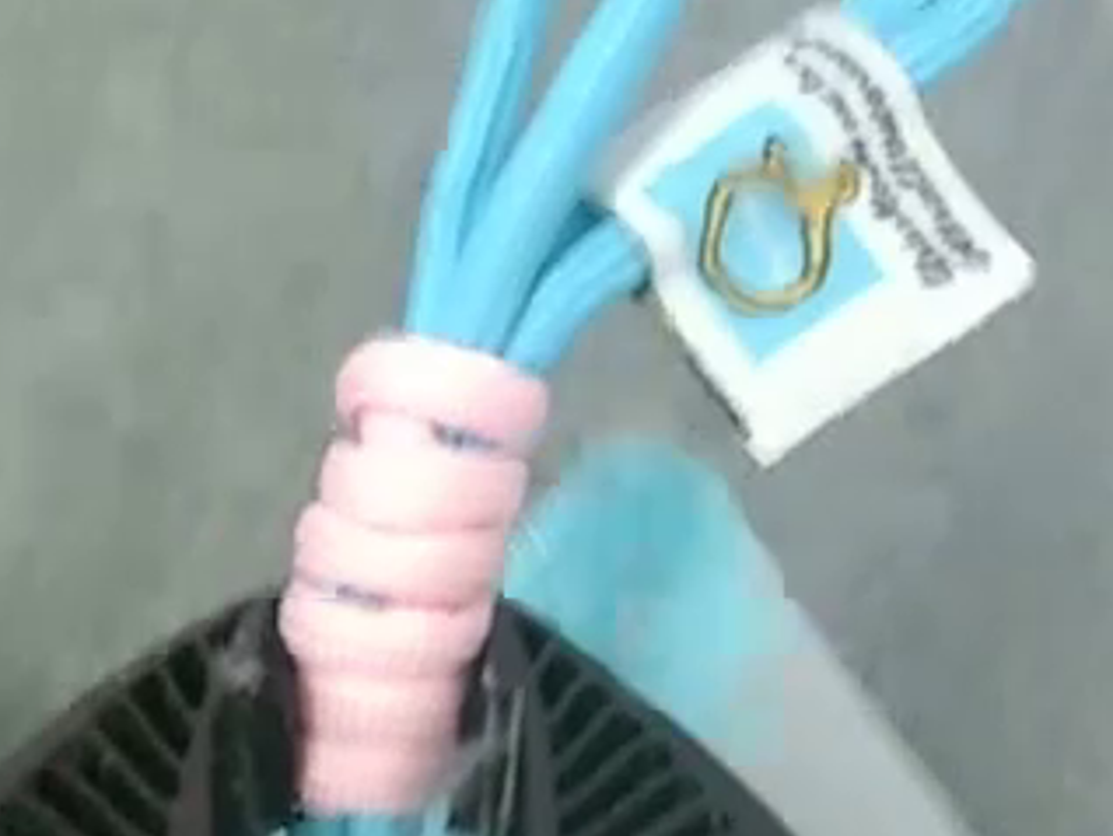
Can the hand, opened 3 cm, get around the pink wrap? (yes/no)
yes

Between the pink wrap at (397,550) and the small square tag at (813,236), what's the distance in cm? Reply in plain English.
I get 4.1 cm.

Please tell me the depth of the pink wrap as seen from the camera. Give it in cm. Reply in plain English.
Roughly 12.2 cm.

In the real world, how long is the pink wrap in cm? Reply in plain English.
That's around 3.8 cm.

